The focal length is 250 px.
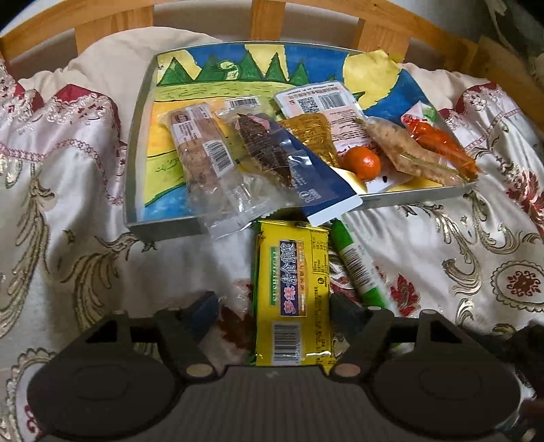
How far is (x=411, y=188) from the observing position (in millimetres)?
200

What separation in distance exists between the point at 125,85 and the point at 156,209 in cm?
16.2

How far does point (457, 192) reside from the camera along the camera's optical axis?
227 mm

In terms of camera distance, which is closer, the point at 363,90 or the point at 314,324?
the point at 314,324

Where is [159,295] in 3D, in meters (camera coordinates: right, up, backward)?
(-0.078, -0.041, -0.158)

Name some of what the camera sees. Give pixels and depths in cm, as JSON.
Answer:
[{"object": "yellow snack packet", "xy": [293, 292], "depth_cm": 15.3}]

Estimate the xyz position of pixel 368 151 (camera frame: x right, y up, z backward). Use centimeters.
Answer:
(8.2, 7.3, -19.9)

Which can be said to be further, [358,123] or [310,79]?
[310,79]

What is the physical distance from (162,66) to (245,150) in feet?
0.695

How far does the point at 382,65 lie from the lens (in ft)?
0.980

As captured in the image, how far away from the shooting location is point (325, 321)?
0.480 feet

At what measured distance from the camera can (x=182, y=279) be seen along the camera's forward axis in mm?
166

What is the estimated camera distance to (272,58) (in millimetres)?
281

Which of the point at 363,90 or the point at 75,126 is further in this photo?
the point at 363,90

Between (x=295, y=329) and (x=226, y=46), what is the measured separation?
338 millimetres

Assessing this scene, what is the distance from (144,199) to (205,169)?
0.071 meters

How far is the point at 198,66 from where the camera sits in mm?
261

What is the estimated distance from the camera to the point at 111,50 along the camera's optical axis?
20.0 centimetres
